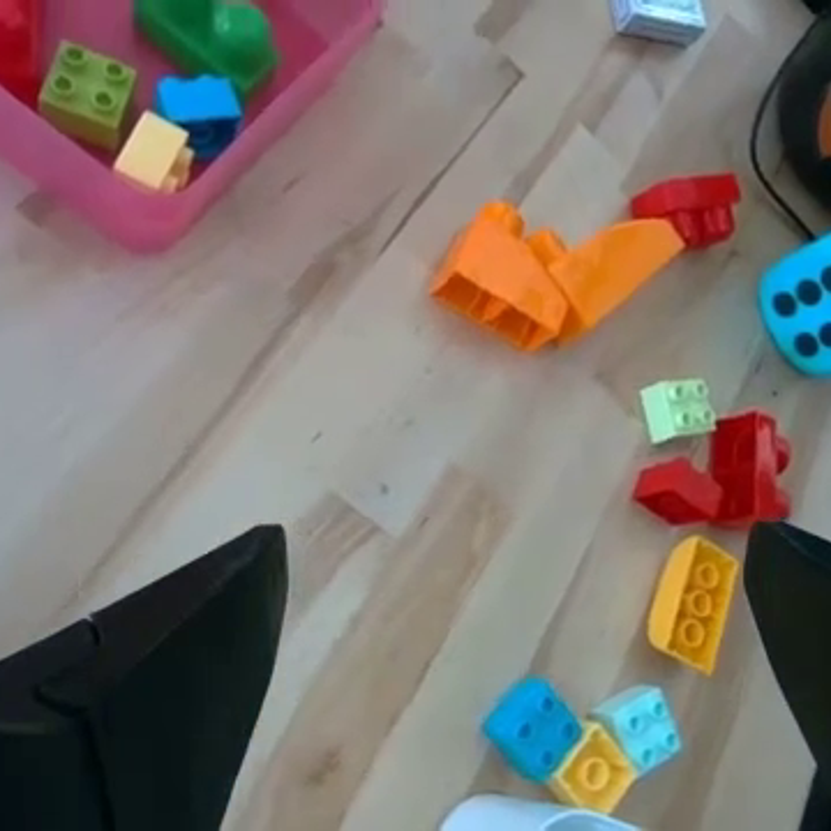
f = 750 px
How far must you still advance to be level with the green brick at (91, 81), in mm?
252 millimeters
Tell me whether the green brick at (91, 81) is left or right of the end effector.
Left
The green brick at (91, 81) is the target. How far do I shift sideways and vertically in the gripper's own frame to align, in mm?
Left 167 millimeters, up 84 millimeters
